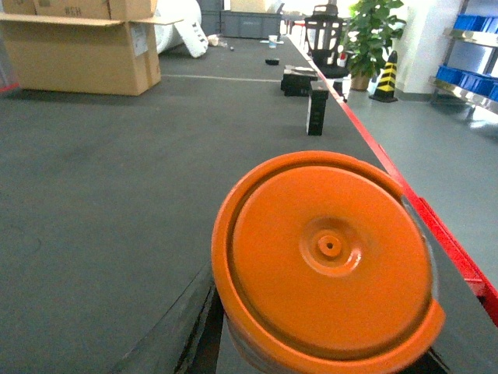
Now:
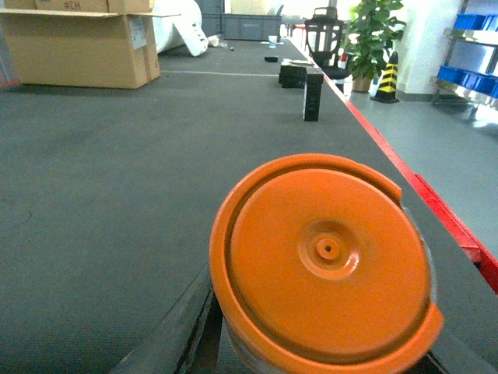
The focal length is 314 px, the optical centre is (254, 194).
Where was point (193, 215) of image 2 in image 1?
[202, 244]
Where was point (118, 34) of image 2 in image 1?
[120, 42]
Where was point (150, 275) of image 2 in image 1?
[164, 313]
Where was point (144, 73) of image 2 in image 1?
[145, 79]
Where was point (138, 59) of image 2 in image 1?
[139, 66]
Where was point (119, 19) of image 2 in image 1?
[121, 27]
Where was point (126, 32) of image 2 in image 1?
[128, 39]
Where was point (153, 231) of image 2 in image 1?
[164, 262]
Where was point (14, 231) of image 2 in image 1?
[25, 263]
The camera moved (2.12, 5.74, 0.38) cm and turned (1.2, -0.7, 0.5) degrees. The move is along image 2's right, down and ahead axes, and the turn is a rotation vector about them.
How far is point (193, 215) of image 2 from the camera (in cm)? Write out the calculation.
Same point in image 1: (202, 244)
Lens distortion: small
With the camera's turn undone = (202, 244) rotated by (-1.2, 0.7, -0.5) degrees = (206, 251)
Disparity in y = 251 - 215 = 36 px
Pixels from centre = 251 - 194 = 57 px
Depth = (focal length * move down - pixels from centre * move ahead) / disparity = (314 * 5.74 - 57 * 0.38) / 36 = (1802.36 - 21.66) / 36 = 1780.7 / 36 = 49.5 cm
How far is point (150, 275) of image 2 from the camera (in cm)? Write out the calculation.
Same point in image 1: (164, 313)
Lens distortion: small
With the camera's turn undone = (164, 313) rotated by (-1.2, 0.7, -0.5) degrees = (168, 321)
Disparity in y = 321 - 275 = 46 px
Pixels from centre = 321 - 194 = 127 px
Depth = (focal length * move down - pixels from centre * move ahead) / disparity = (314 * 5.74 - 127 * 0.38) / 46 = (1802.36 - 48.26) / 46 = 1754.1 / 46 = 38.1 cm
